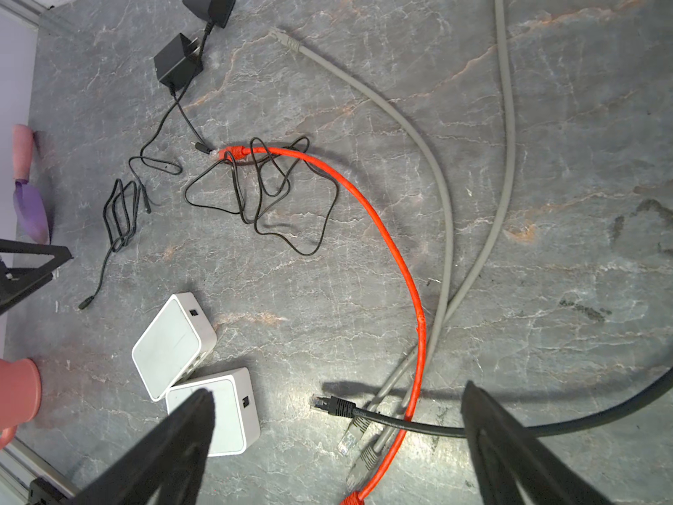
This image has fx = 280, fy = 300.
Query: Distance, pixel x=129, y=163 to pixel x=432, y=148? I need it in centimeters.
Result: I'd say 40.5 cm.
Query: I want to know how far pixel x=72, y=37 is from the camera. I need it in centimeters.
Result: It's 46.6 cm away.
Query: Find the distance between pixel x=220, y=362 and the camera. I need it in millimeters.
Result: 324 mm.
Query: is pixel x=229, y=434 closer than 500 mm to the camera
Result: Yes
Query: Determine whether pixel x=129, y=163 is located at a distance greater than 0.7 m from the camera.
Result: No
